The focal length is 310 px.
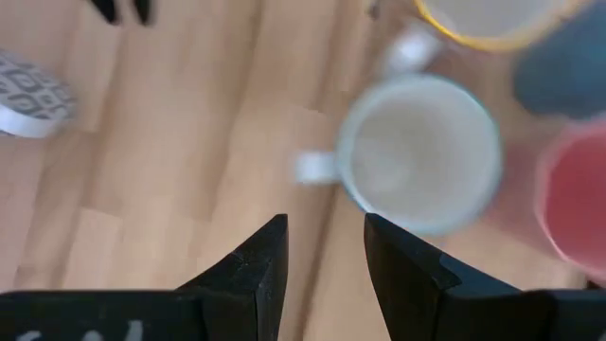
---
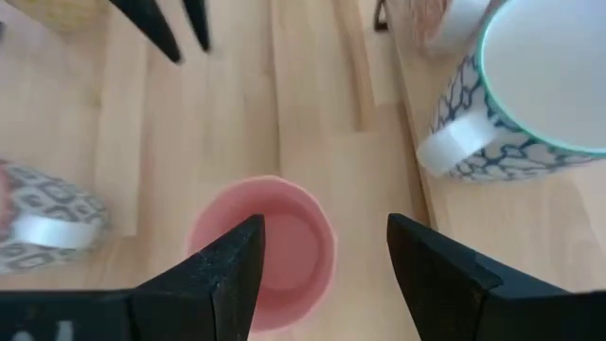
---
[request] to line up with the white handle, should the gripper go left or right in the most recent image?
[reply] right
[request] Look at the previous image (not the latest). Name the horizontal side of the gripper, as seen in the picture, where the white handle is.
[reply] right
